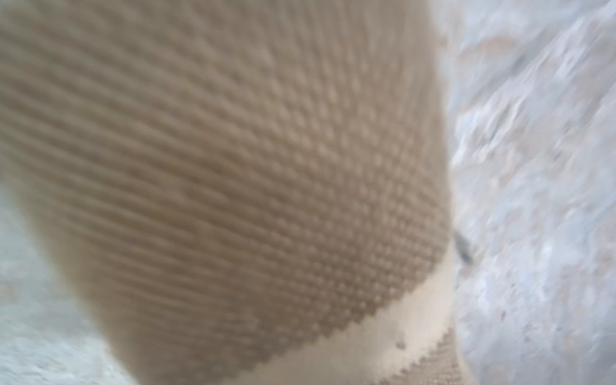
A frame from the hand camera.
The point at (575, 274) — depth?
18.4 cm from the camera.

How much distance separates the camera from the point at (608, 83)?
It's roughly 17.1 cm from the lens.

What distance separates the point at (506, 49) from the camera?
Close to 14.6 cm.

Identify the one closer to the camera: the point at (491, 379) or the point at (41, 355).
That's the point at (41, 355).

